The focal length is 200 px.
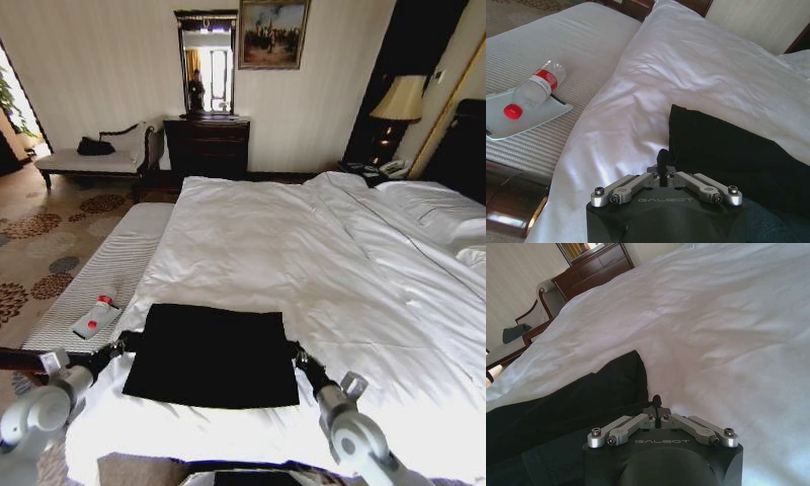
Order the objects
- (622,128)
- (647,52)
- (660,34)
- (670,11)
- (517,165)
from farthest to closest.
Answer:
(670,11)
(660,34)
(647,52)
(517,165)
(622,128)

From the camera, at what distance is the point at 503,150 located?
0.385 metres

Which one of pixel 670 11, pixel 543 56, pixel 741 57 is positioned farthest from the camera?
pixel 670 11

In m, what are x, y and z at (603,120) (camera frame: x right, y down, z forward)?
(-0.076, -0.007, 0.331)

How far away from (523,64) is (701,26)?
0.947m

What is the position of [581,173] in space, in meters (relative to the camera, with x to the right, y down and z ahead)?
(-0.090, 0.065, 0.267)

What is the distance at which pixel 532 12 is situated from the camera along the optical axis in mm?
1974

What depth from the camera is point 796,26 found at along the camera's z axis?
307.4 centimetres

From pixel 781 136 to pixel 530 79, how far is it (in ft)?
2.104

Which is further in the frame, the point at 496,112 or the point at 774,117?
the point at 774,117

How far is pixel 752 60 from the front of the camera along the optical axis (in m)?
0.975

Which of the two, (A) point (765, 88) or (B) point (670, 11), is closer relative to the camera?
(A) point (765, 88)

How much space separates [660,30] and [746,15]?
298.9cm

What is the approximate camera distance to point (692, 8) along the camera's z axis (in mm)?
2689

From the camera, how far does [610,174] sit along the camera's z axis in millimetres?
270

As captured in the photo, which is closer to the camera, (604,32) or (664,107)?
(664,107)

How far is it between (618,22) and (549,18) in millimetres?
429

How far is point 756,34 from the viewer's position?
3208 mm

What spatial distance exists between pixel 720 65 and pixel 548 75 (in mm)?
558

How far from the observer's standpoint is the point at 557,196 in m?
0.245

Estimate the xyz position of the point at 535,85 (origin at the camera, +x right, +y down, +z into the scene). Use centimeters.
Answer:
(-26.9, -9.5, 47.1)

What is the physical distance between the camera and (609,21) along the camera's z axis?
1.191m

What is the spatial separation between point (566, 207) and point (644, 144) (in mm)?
135
